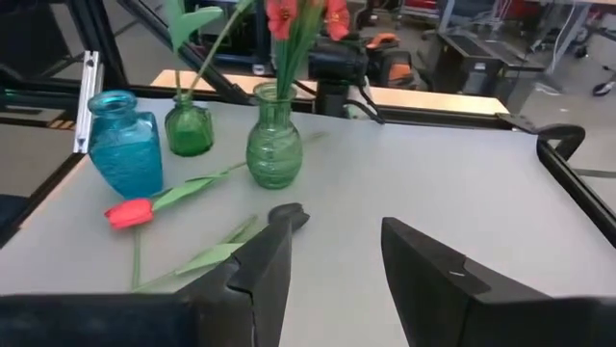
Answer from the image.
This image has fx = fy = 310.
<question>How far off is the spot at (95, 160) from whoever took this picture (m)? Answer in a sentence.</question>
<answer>The camera is 0.327m from the spot at (95, 160).</answer>
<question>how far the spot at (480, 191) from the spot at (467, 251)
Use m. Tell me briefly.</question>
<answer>Somewhere around 0.119m.</answer>
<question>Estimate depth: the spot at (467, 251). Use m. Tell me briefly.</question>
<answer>Roughly 0.367m from the viewpoint.</answer>
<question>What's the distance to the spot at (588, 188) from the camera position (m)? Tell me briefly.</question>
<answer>Somewhere near 0.453m.</answer>
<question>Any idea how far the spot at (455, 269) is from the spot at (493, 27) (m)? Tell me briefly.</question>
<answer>Looks like 4.375m.</answer>
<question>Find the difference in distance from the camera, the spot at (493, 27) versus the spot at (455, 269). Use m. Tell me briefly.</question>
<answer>Close to 3.454m.</answer>
